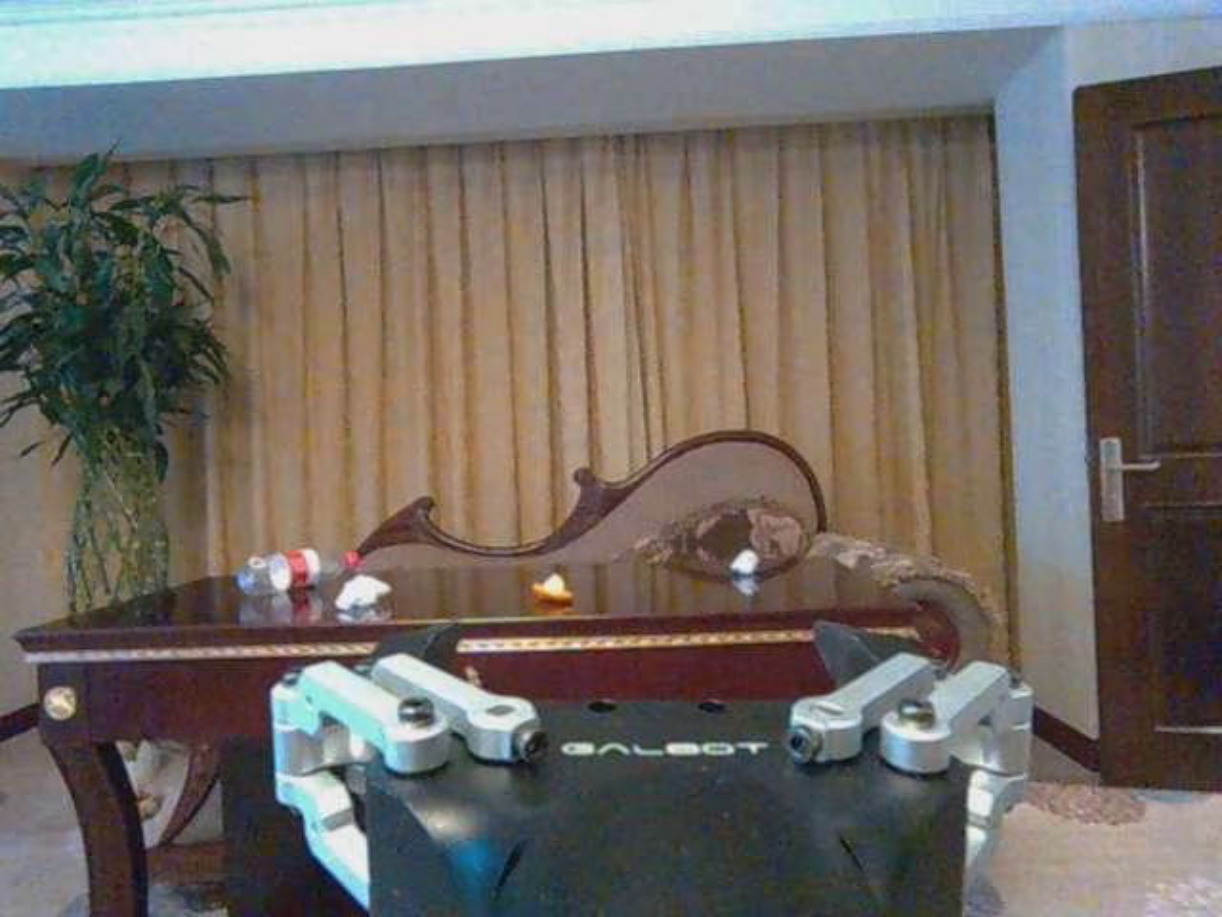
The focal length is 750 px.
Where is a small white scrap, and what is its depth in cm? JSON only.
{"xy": [363, 591], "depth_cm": 107.1}
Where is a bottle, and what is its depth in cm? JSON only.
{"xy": [302, 568], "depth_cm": 123.0}
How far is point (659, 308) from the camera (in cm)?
312.3
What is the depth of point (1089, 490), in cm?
219.3
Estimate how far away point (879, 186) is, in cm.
310.2
